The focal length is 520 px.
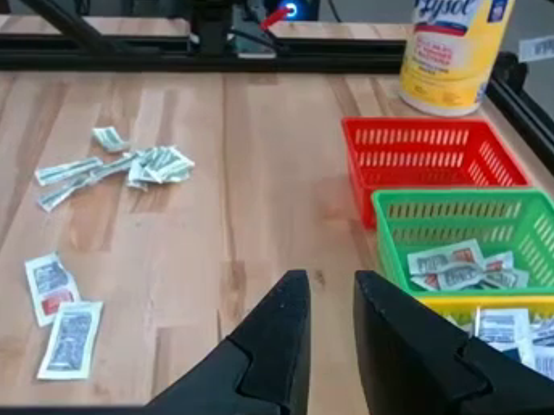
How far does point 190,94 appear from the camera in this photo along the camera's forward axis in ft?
2.139

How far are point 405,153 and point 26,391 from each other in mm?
391

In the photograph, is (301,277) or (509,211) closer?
(301,277)

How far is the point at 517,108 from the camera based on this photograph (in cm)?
64.5

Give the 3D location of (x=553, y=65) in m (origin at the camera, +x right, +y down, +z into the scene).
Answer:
(1.568, -0.809, 2.915)

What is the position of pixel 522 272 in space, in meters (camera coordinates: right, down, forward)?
(0.203, 0.054, 0.424)

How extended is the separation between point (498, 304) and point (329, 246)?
15.6cm

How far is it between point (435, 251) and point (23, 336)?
1.052ft

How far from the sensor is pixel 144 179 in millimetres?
507

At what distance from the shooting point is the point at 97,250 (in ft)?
1.437

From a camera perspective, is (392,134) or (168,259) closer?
(168,259)

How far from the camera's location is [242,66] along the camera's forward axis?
2.305 feet

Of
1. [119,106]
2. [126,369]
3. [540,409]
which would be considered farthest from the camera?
[119,106]

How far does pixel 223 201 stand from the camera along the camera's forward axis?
1.625 ft

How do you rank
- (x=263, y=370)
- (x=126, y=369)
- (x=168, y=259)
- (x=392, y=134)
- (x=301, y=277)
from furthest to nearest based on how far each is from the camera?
(x=392, y=134) → (x=168, y=259) → (x=126, y=369) → (x=301, y=277) → (x=263, y=370)

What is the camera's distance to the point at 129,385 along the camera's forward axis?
34.6cm

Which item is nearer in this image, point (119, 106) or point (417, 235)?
point (417, 235)

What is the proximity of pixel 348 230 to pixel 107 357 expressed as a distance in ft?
0.751

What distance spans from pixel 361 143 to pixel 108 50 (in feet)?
1.197

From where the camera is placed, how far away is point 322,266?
438mm

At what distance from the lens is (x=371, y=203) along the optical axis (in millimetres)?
455

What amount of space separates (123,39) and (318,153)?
336mm

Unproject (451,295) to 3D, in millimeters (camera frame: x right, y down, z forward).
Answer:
(116, 58, 343)
